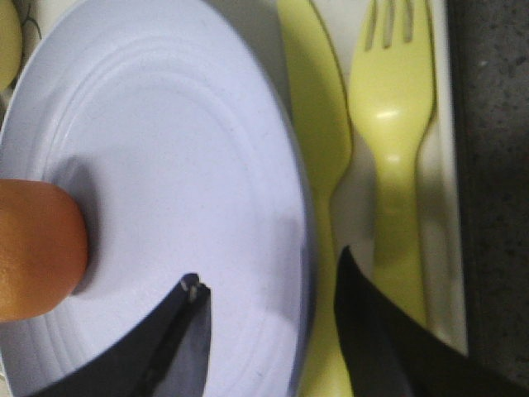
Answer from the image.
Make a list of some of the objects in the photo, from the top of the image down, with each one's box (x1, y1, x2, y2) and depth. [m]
- yellow plastic fork: [349, 0, 435, 327]; 0.124 m
- white plate: [0, 0, 312, 397]; 0.189 m
- yellow plastic knife: [278, 0, 353, 397]; 0.143 m

